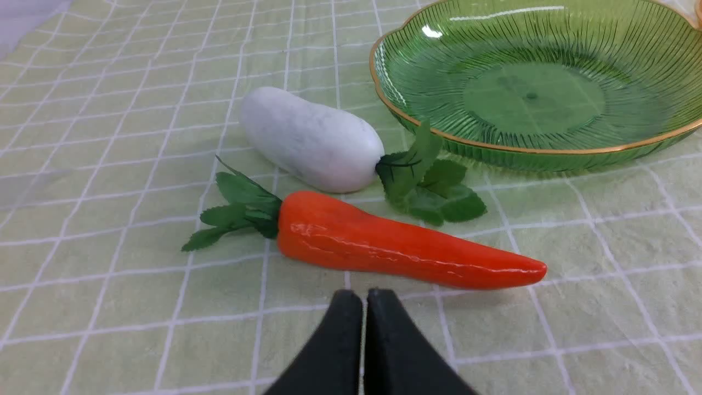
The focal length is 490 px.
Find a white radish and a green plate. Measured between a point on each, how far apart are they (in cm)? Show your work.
White radish: at (322, 144), depth: about 29.9 cm
Green plate: at (552, 84), depth: about 40.2 cm
Offset across the image: about 18.9 cm
Depth offset = 40.2 - 29.9 = 10.3 cm
Total distance = sqrt(offset across the image^2 + depth offset^2) = sqrt(18.9^2 + 10.3^2) = 21.5 cm
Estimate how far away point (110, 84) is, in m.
0.486
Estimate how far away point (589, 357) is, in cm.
22.9
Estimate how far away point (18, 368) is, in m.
0.257
